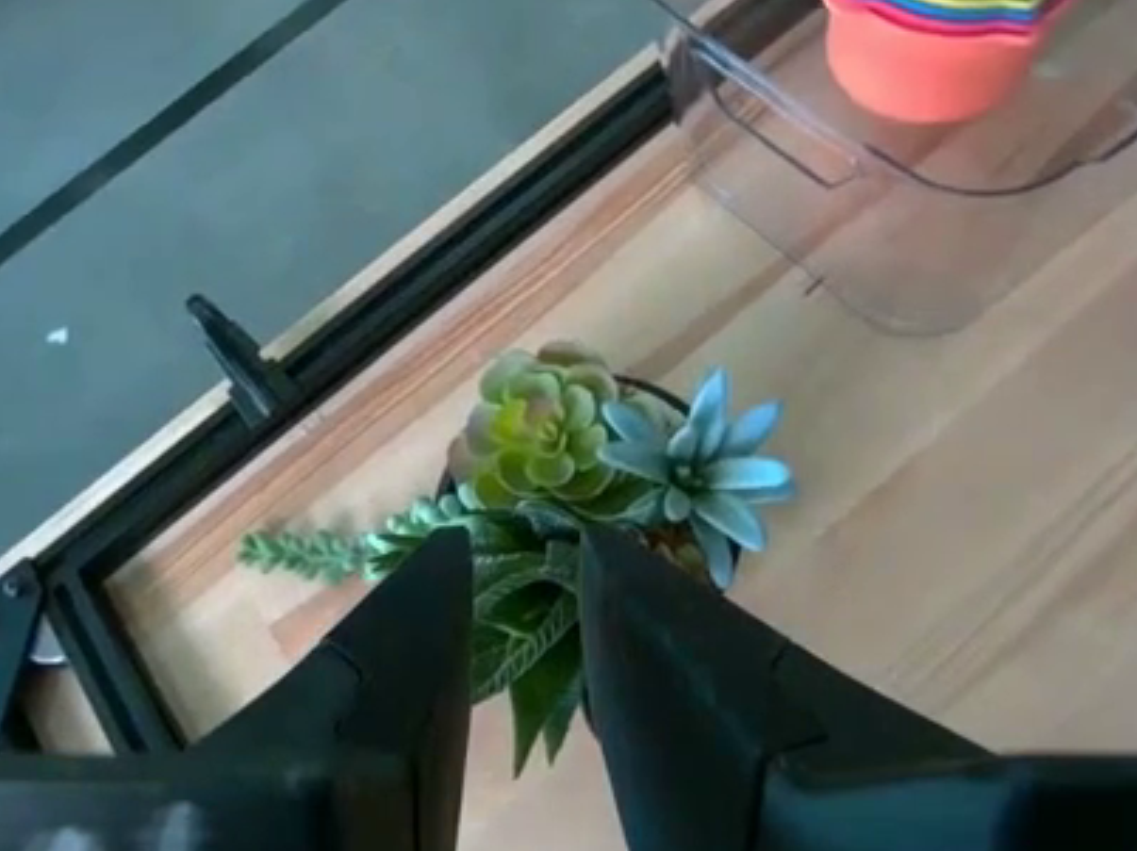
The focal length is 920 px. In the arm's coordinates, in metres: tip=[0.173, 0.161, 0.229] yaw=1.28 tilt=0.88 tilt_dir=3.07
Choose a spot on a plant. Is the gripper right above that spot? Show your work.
Plant: at (705, 470)
Spot straight below the gripper: (665, 793)
Error right in the picture ≈ 0.027 m
Error up in the picture ≈ 0.078 m
Picture right, in the arm's axes = (cos(yaw), sin(yaw)) = (cos(1.28), sin(1.28)) = (0.287, 0.958)
Picture up, in the arm's axes = (-sin(yaw), cos(yaw)) = (-0.958, 0.287)
Move = error right × picture right + error up × picture up = 0.027 × (0.287, 0.958) + 0.078 × (-0.958, 0.287) = (-0.067, 0.048) m
Goal = tip + move = (0.173, 0.161) + (-0.067, 0.048) = (0.106, 0.209) m
Length of the move = √((-0.067)² + 0.048²) = 0.082 m
Lined up (within 0.02 m)? 0.082 ≥ 0.02, so no
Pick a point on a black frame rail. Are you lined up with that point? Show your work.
Black frame rail: at (52, 589)
Spot straight below the gripper: (665, 793)
Error right in the picture ≈ -0.243 m
Error up in the picture ≈ 0.086 m
Picture right, in the arm's axes = (cos(yaw), sin(yaw)) = (cos(1.28), sin(1.28)) = (0.287, 0.958)
Picture up, in the arm's axes = (-sin(yaw), cos(yaw)) = (-0.958, 0.287)
Move = error right × picture right + error up × picture up = -0.243 × (0.287, 0.958) + 0.086 × (-0.958, 0.287) = (-0.152, -0.208) m
Goal = tip + move = (0.173, 0.161) + (-0.152, -0.208) = (0.021, -0.047) m
Length of the move = √((-0.152)² + (-0.208)²) = 0.258 m
Lined up (within 0.02 m)? 0.258 ≥ 0.02, so no
